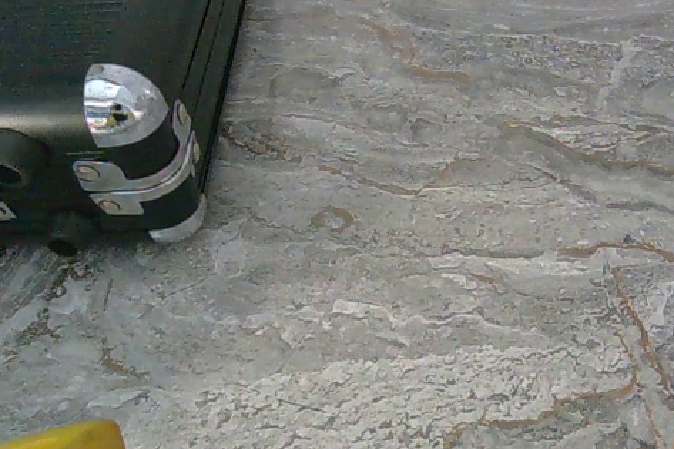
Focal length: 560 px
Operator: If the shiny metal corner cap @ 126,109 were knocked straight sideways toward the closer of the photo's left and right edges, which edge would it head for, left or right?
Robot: left
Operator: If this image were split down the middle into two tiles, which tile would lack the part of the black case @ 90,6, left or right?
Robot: right
